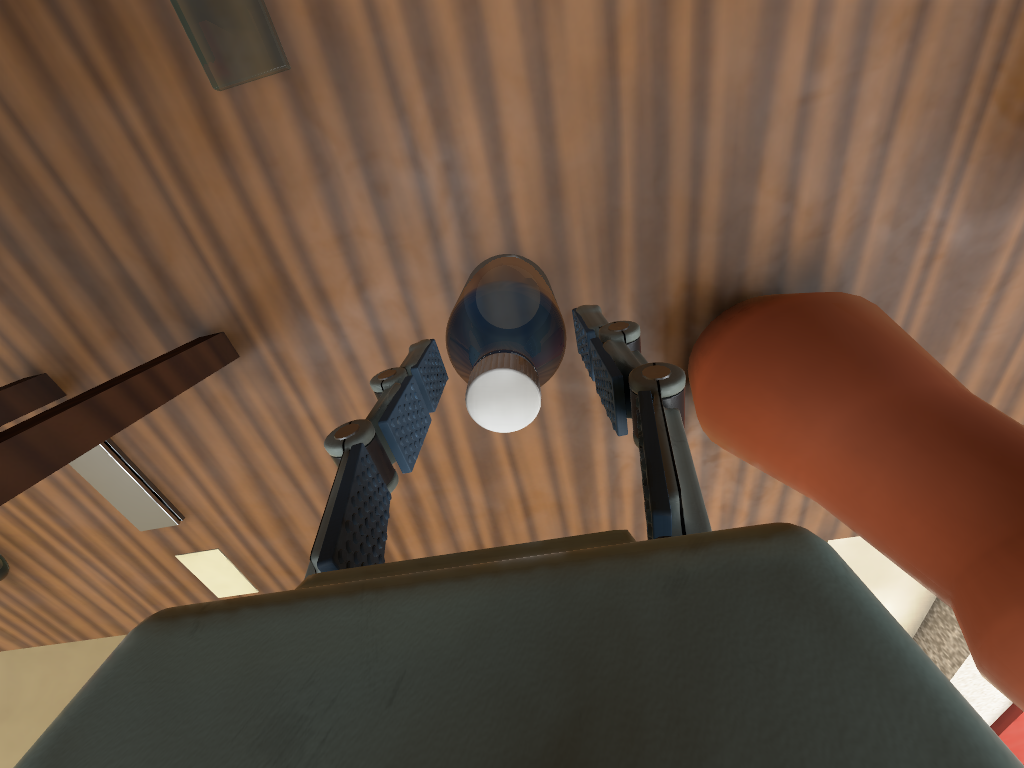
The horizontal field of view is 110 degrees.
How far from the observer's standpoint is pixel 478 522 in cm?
41.6

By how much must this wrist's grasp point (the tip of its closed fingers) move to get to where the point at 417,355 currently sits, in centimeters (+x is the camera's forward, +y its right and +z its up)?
(-0.3, -4.1, 0.3)

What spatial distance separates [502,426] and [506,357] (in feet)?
0.098

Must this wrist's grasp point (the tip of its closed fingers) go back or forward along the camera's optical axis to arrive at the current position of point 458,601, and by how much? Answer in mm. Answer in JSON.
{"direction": "back", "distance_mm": 127}

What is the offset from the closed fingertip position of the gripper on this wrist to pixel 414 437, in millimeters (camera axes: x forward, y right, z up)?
(-31, -35, -31)

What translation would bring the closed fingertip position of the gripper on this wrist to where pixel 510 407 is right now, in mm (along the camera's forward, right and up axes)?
(-19, 2, -21)

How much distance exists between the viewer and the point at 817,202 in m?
0.256

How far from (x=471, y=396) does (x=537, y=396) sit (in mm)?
27

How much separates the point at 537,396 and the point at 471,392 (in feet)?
0.089

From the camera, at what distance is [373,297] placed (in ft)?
0.951

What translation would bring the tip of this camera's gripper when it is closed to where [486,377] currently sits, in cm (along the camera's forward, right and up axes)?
(-2.6, -0.8, -0.8)

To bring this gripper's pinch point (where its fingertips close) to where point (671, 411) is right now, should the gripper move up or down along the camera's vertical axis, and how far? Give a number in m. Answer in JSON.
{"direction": "down", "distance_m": 0.019}

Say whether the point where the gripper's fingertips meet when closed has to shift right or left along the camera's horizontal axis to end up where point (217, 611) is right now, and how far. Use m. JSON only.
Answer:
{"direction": "left", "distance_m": 0.038}

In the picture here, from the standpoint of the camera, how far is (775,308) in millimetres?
239

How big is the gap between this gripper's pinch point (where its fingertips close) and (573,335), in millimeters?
149

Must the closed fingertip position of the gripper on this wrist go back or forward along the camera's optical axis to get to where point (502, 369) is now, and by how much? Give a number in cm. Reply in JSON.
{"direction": "back", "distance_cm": 2.8}

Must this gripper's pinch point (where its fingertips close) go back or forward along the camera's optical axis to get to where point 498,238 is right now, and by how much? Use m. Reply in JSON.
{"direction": "forward", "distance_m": 0.098}

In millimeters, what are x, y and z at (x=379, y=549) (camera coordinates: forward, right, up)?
(101, -37, -46)

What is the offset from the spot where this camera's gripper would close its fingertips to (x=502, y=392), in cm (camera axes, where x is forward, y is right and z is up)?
(-2.3, -0.1, -1.4)

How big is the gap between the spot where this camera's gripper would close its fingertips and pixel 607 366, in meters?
0.061
